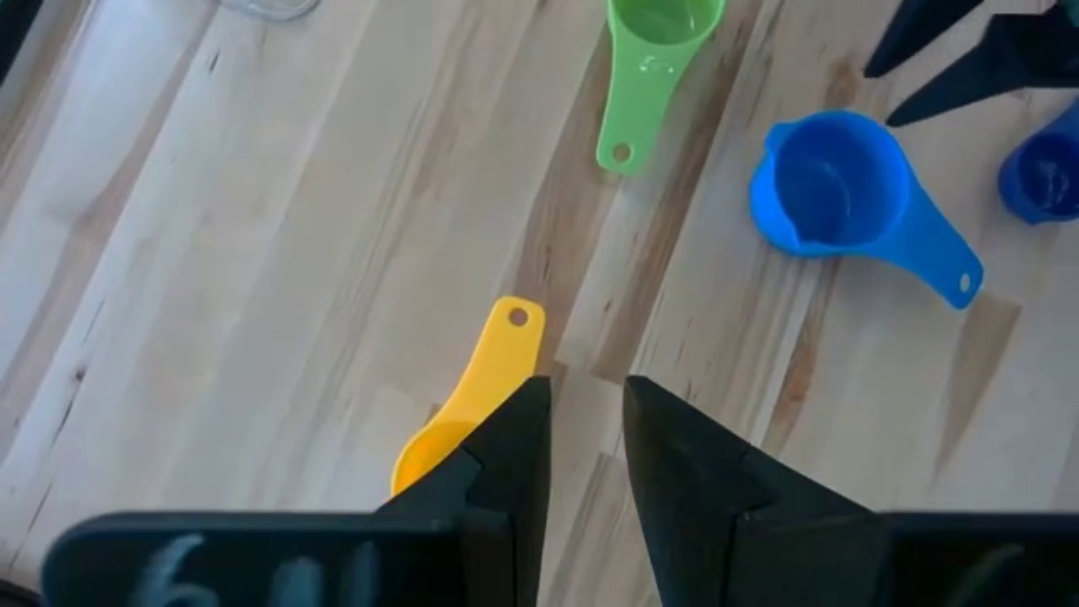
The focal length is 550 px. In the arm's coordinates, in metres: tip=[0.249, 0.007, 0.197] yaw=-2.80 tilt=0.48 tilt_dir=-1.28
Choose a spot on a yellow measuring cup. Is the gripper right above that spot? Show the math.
Yellow measuring cup: pixel (499, 368)
Spot straight below the gripper: (553, 387)
Error right in the image ≈ -0.028 m
Error up in the image ≈ 0.010 m
Image right, in the arm's axes = (cos(yaw), sin(yaw)) = (cos(-2.80), sin(-2.80)) = (-0.942, -0.335)
Image up, in the arm's axes = (-sin(yaw), cos(yaw)) = (0.335, -0.942)
Move = error right × image right + error up × image up = -0.028 × (-0.942, -0.335) + 0.010 × (0.335, -0.942) = (0.030, 0.000) m
Target = tip + move = (0.249, 0.007) + (0.030, 0.000) = (0.279, 0.007) m
Length of the move = √(0.030² + 0.000²) = 0.030 m
Lined up (within 0.02 m)? 0.030 ≥ 0.02, so no
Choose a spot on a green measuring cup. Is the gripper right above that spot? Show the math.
Green measuring cup: pixel (661, 27)
Spot straight below the gripper: (553, 387)
Error right in the image ≈ 0.068 m
Error up in the image ≈ 0.219 m
Image right, in the arm's axes = (cos(yaw), sin(yaw)) = (cos(-2.80), sin(-2.80)) = (-0.942, -0.335)
Image up, in the arm's axes = (-sin(yaw), cos(yaw)) = (0.335, -0.942)
Move = error right × image right + error up × image up = 0.068 × (-0.942, -0.335) + 0.219 × (0.335, -0.942) = (0.009, -0.229) m
Target = tip + move = (0.249, 0.007) + (0.009, -0.229) = (0.258, -0.222) m
Length of the move = √(0.009² + (-0.229)²) = 0.229 m
Lined up (within 0.02 m)? 0.229 ≥ 0.02, so no
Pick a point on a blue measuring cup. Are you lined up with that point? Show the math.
Blue measuring cup: pixel (840, 203)
Spot straight below the gripper: (553, 387)
Error right in the image ≈ 0.173 m
Error up in the image ≈ 0.108 m
Image right, in the arm's axes = (cos(yaw), sin(yaw)) = (cos(-2.80), sin(-2.80)) = (-0.942, -0.335)
Image up, in the arm's axes = (-sin(yaw), cos(yaw)) = (0.335, -0.942)
Move = error right × image right + error up × image up = 0.173 × (-0.942, -0.335) + 0.108 × (0.335, -0.942) = (-0.127, -0.160) m
Target = tip + move = (0.249, 0.007) + (-0.127, -0.160) = (0.122, -0.153) m
Length of the move = √((-0.127)² + (-0.160)²) = 0.204 m
Lined up (within 0.02 m)? 0.204 ≥ 0.02, so no
